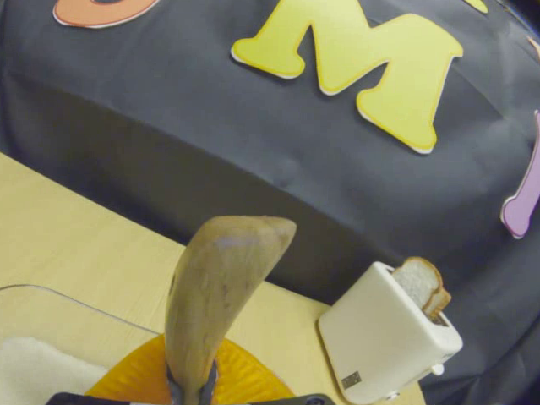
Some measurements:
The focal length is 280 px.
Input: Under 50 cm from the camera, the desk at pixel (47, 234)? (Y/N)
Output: Y
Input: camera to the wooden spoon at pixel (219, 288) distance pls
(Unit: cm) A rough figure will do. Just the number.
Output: 8
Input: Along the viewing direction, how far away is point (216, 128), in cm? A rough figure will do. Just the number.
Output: 38
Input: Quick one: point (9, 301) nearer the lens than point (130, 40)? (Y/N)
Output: Y
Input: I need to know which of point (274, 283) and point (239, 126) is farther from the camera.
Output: point (274, 283)
